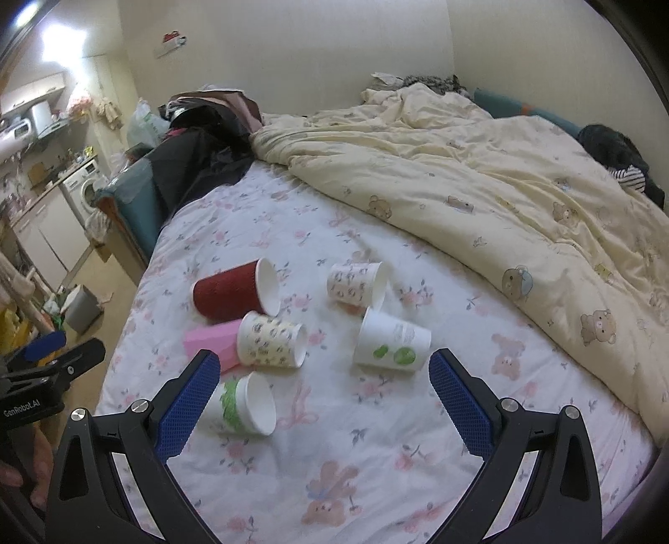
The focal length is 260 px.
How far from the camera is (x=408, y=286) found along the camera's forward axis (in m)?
0.367

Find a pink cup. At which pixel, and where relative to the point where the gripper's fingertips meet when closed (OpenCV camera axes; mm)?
(211, 341), offset (-140, 42, 163)

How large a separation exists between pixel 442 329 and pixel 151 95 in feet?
6.479

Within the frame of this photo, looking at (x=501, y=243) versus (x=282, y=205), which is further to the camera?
(x=282, y=205)

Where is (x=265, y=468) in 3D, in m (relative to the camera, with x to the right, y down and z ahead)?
(-0.066, 0.212, 0.224)

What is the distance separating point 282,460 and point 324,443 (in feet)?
0.170

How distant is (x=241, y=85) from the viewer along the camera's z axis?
1.164 m

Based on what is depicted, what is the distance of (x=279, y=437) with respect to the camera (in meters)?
0.250

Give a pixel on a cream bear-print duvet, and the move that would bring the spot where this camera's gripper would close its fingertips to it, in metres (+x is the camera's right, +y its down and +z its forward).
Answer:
[480, 188], offset (0.314, -0.216, 0.298)

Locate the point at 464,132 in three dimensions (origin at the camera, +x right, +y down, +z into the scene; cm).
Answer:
(45.9, -47.7, 65.3)

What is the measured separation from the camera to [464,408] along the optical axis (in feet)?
0.243

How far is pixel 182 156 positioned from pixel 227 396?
2.577 feet

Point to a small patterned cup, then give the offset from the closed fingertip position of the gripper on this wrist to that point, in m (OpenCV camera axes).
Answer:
(355, 283), offset (0.040, -0.030, 0.211)

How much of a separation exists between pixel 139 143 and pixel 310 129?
0.685 metres

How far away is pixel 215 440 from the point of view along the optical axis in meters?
0.251

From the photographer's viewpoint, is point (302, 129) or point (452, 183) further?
point (302, 129)

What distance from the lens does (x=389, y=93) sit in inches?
39.85

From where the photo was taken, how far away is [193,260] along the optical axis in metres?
0.500

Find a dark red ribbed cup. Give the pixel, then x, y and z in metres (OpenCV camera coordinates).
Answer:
(228, 296), at (-0.132, 0.025, 0.339)

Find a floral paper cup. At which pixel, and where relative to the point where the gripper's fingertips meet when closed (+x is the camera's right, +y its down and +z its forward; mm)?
(270, 341), offset (-63, 36, 156)

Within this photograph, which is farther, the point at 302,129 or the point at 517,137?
the point at 302,129

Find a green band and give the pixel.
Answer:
(231,406)

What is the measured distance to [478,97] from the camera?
950 millimetres
